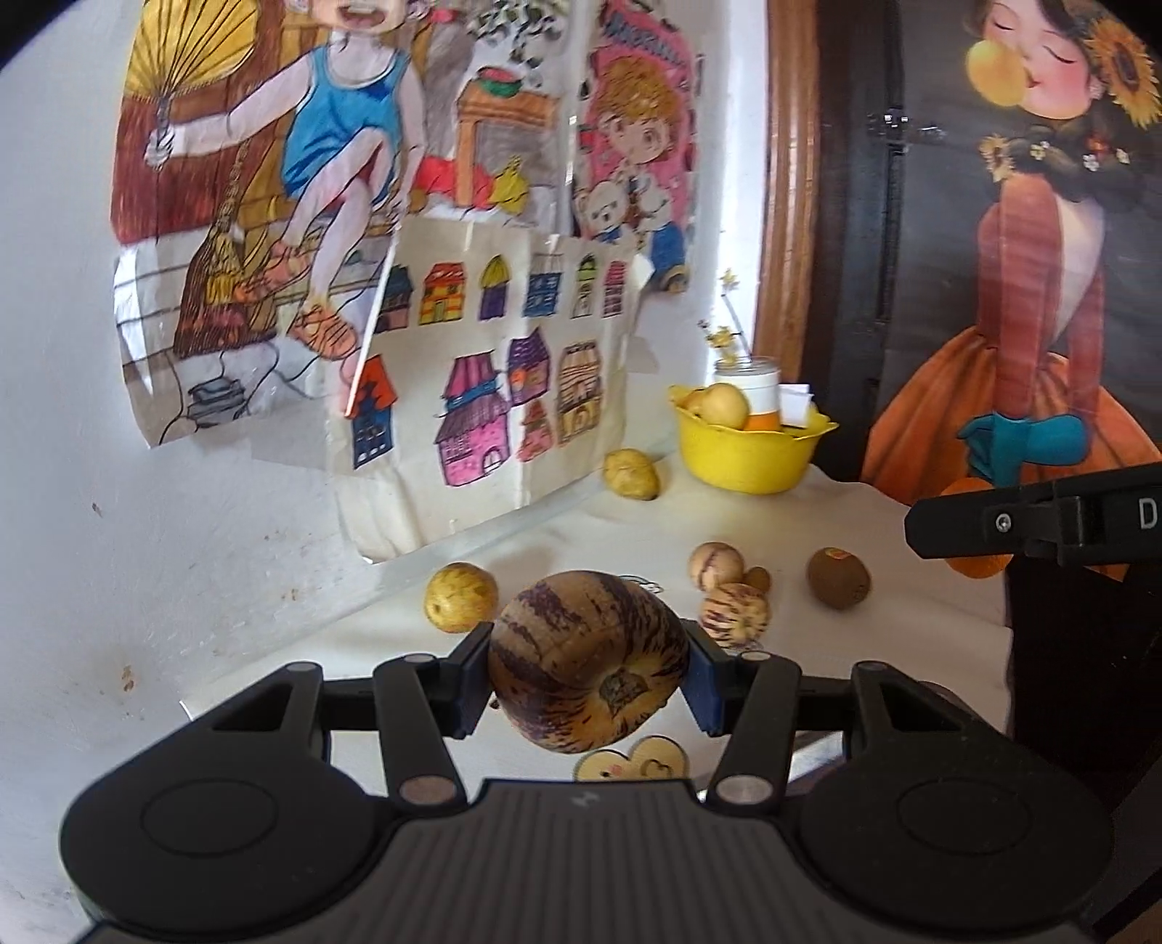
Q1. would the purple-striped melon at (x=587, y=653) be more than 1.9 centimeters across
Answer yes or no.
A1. Yes.

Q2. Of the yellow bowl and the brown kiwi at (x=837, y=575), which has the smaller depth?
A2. The brown kiwi.

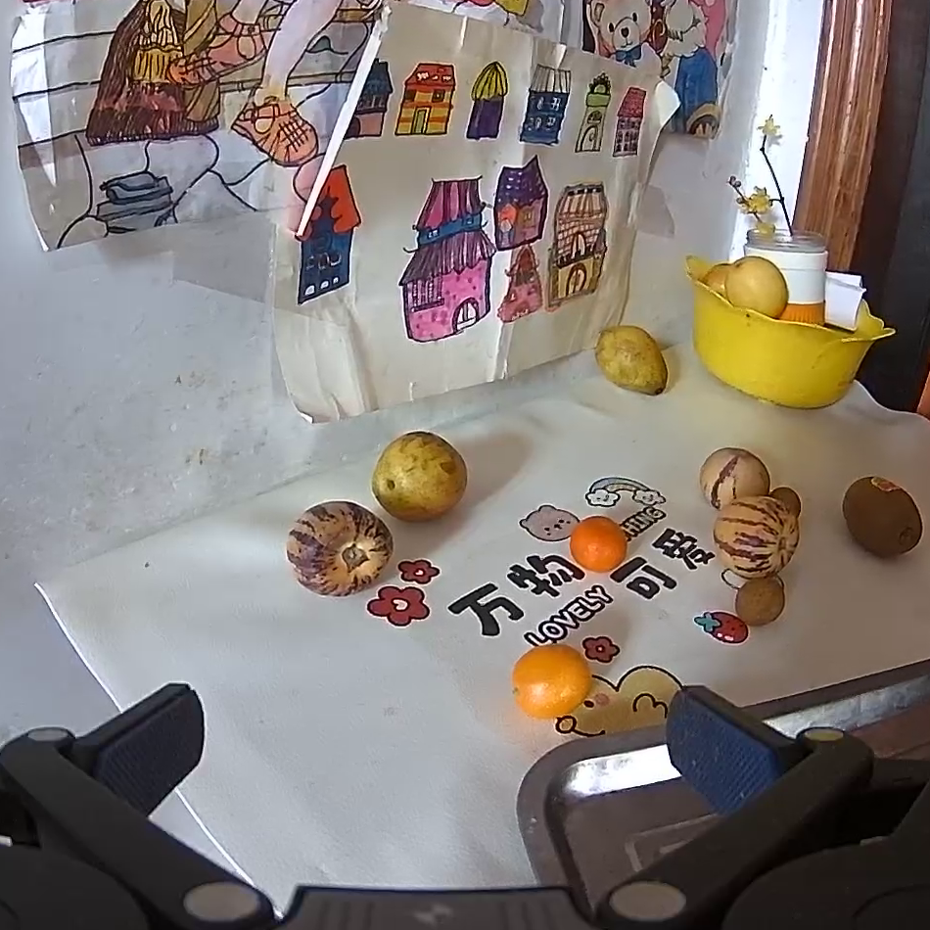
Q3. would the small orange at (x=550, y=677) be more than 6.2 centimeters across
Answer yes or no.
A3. No.

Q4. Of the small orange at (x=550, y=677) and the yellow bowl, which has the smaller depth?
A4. The small orange.

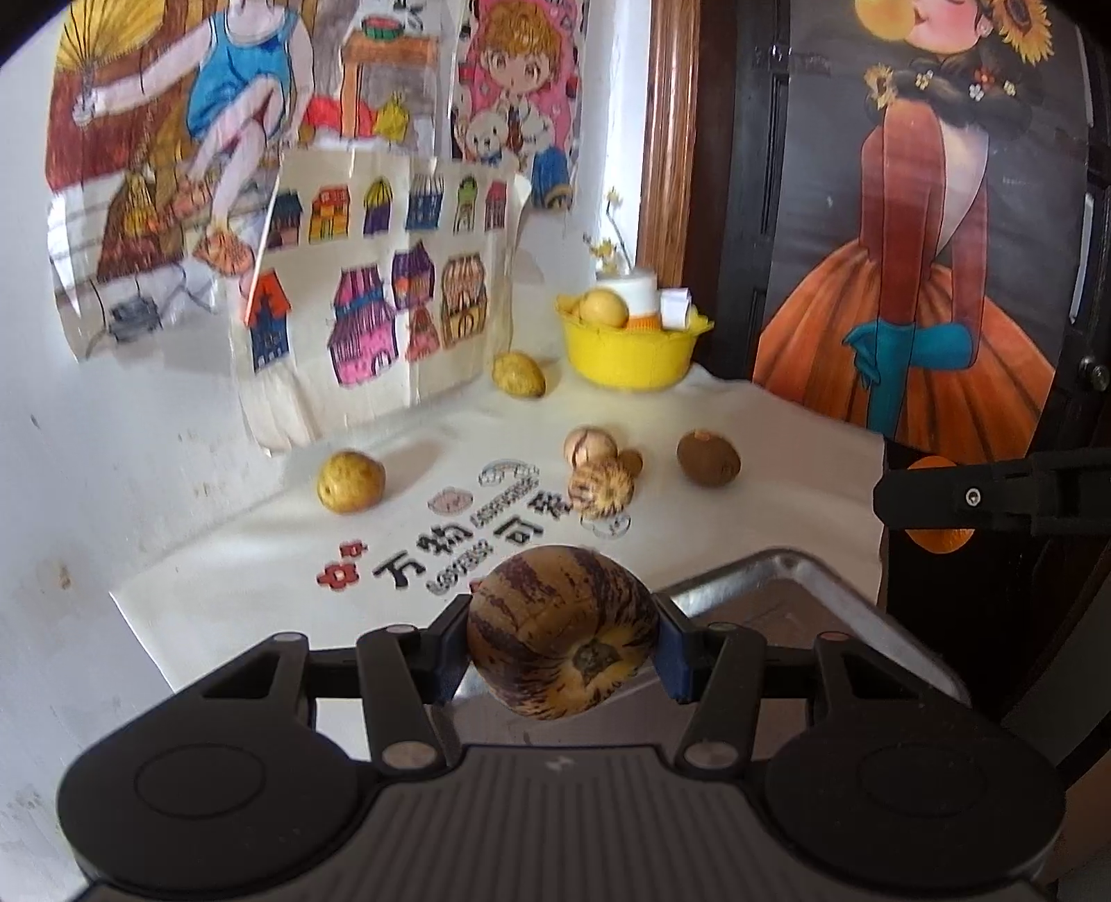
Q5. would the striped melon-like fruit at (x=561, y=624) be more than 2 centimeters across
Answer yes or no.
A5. Yes.

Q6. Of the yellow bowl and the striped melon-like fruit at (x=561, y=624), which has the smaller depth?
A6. The striped melon-like fruit.

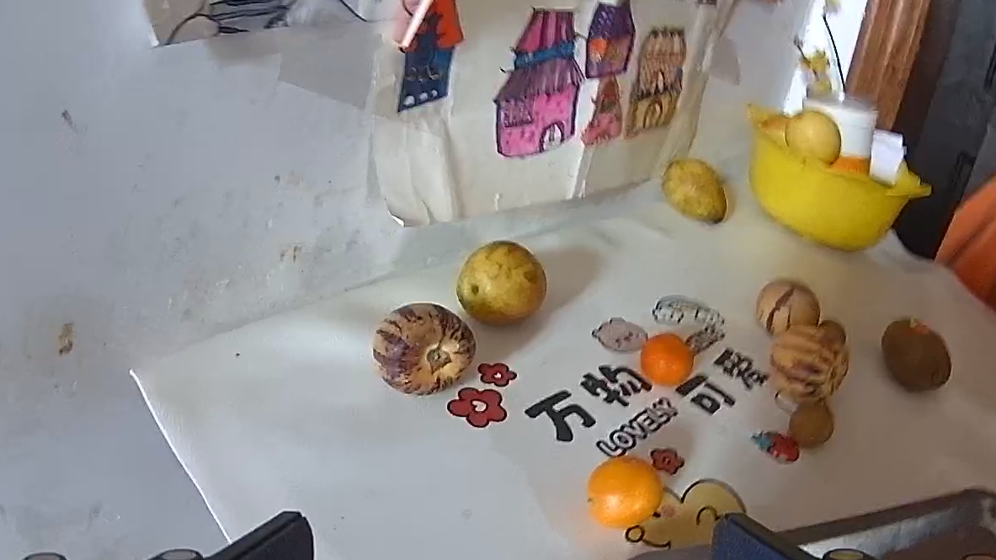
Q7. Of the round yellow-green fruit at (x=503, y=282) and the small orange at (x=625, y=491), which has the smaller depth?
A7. The small orange.

